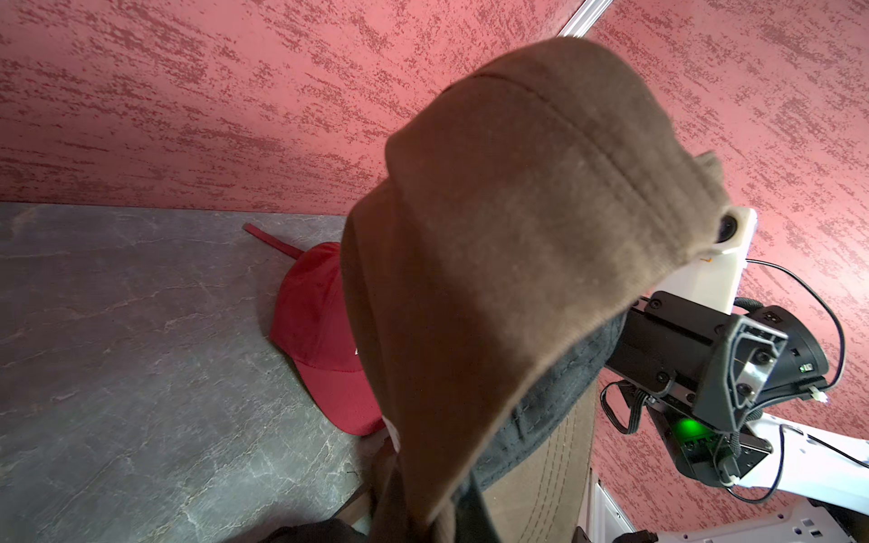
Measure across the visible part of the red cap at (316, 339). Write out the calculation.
Real size ≈ 21.6 cm
Edge pixels: (297, 260), (338, 427)
Size in the image = √((338 - 297)² + (427 - 260)²) = 172 px
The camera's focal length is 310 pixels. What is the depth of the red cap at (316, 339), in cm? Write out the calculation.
Distance from the camera = focal length × real size / size in the image = 310 × 21.6 / 172 = 38.9 cm
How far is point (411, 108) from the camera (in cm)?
56.7
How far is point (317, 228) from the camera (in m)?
0.61
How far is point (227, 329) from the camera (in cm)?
37.0
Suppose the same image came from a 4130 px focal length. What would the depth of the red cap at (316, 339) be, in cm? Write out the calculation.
Distance from the camera = focal length × real size / size in the image = 4130 × 21.6 / 172 = 518.7 cm
